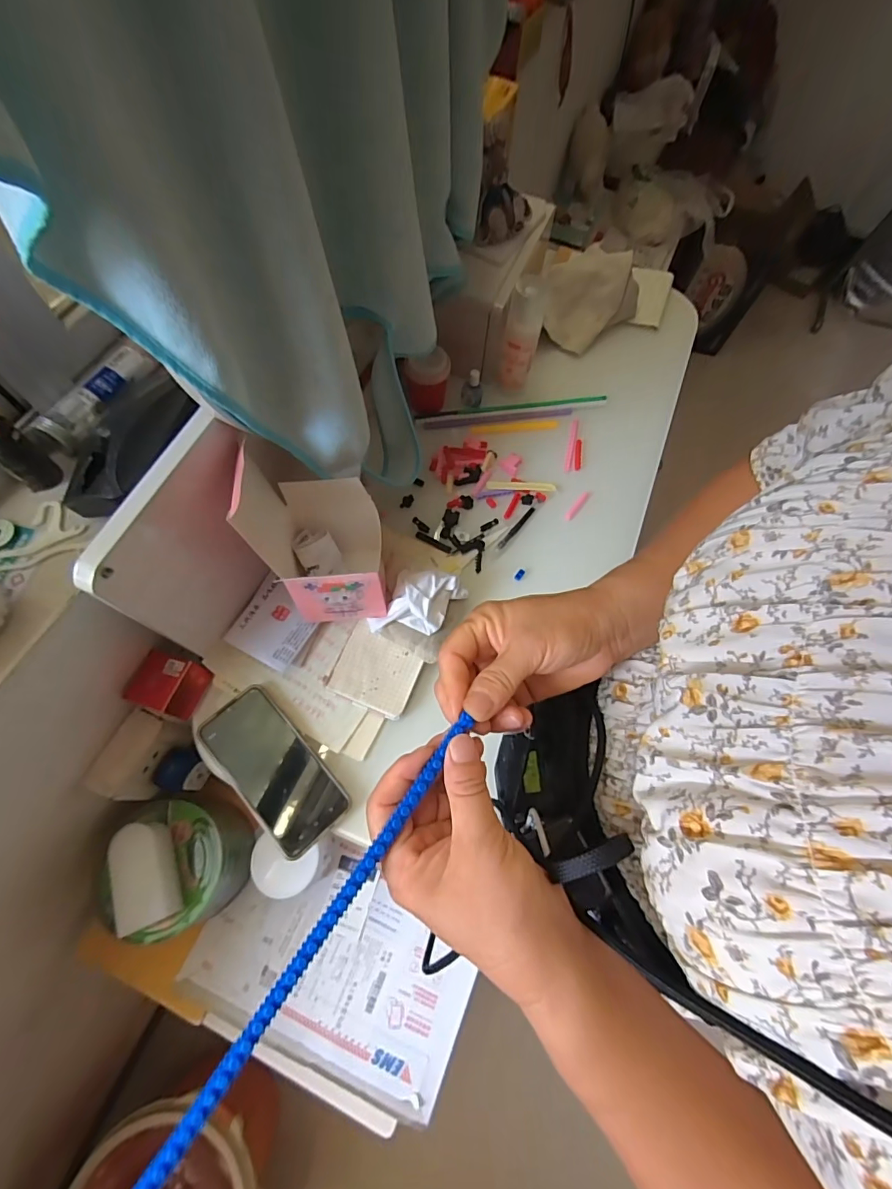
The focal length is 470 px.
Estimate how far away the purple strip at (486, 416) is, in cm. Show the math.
Edge pixels: (415, 425), (577, 409)
Physical size ≈ 23.2 cm
Size in pixels = √((577 − 415)² + (425 − 409)²) = 163 px
Distance from the camera = focal length × physical size ÷ size in pixels = 470 × 23.2 ÷ 163 = 66.9 cm
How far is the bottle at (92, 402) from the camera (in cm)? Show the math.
Edge pixels: (44, 443), (142, 350)
Physical size ≈ 12.2 cm
Size in pixels = √((142 − 44)² + (443 − 350)²) = 135 px
Distance from the camera = focal length × physical size ÷ size in pixels = 470 × 12.2 ÷ 135 = 42.5 cm
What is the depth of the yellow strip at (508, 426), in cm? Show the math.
Edge pixels: (469, 430), (558, 423)
Physical size ≈ 12.7 cm
Size in pixels = √((558 − 469)² + (430 − 423)²) = 89 px
Distance from the camera = focal length × physical size ÷ size in pixels = 470 × 12.7 ÷ 89 = 67.1 cm
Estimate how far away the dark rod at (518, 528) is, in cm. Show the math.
Edge pixels: (535, 507), (497, 548)
Physical size ≈ 7.1 cm
Size in pixels = √((535 − 497)² + (548 − 507)²) = 56 px
Distance from the camera = focal length × physical size ÷ size in pixels = 470 × 7.1 ÷ 56 = 59.6 cm
